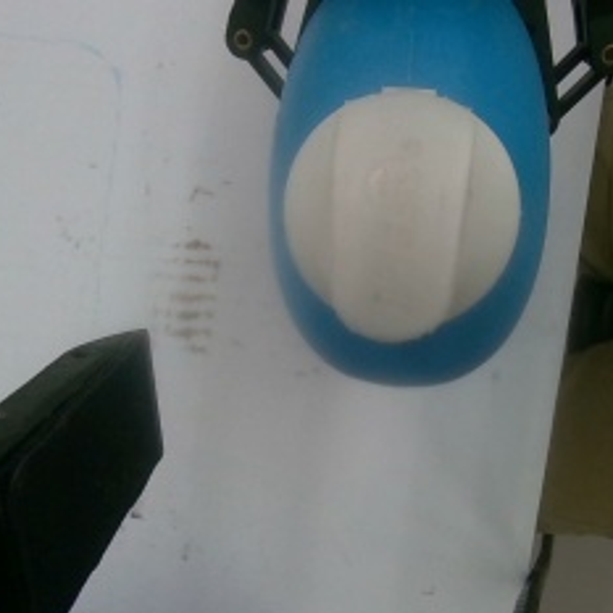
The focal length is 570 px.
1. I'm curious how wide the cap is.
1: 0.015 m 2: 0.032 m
2
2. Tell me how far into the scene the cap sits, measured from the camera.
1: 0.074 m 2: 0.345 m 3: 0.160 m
1
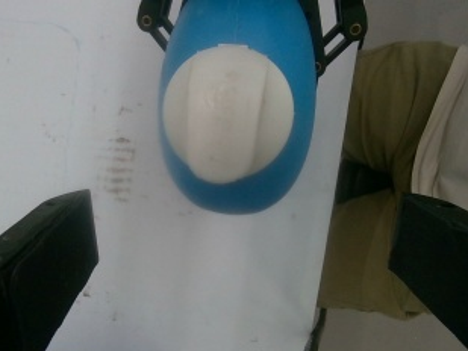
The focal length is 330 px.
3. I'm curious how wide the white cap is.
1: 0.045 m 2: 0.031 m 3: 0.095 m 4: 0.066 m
2
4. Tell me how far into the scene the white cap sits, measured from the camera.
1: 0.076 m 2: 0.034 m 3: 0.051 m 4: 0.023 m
1
